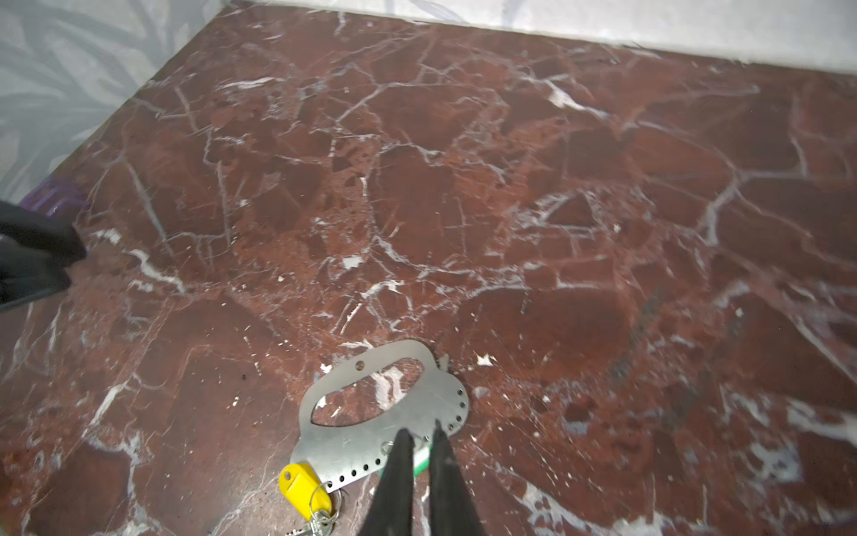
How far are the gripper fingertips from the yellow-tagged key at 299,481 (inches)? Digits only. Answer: 7.6
